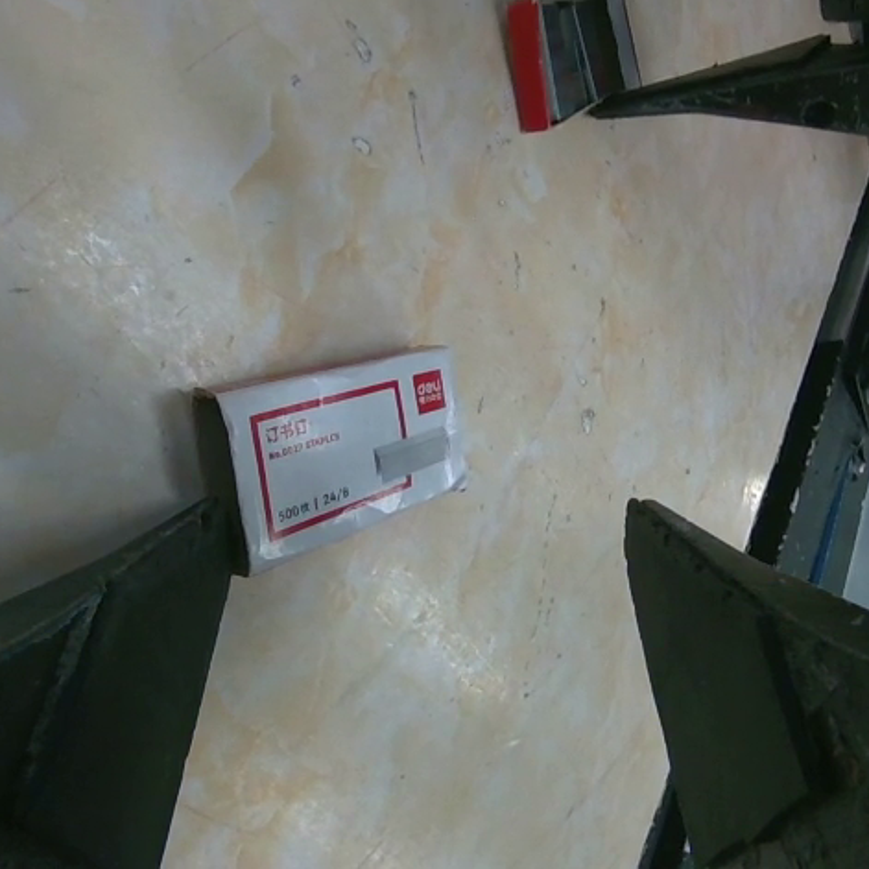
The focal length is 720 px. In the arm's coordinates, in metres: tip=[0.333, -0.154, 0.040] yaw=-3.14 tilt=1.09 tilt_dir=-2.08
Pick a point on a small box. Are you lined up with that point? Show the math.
Small box: pixel (336, 449)
Spot straight below the gripper: (359, 511)
Offset right in the picture: about -0.007 m
Offset up in the picture: about 0.015 m
Picture right, in the arm's axes = (cos(yaw), sin(yaw)) = (cos(-3.14), sin(-3.14)) = (-1.000, -0.002)
Picture up, in the arm's axes = (-sin(yaw), cos(yaw)) = (0.002, -1.000)
Move = offset right * picture right + offset up * picture up = -0.007 * (-1.000, -0.002) + 0.015 * (0.002, -1.000) = (0.007, -0.015) m
Goal = tip + move = (0.333, -0.154) + (0.007, -0.015) = (0.340, -0.169) m
Distance to move = sqrt(0.007^2 + (-0.015)^2) = 0.017 m
Lined up (within 0.02 m)? 0.017 < 0.02, so yes
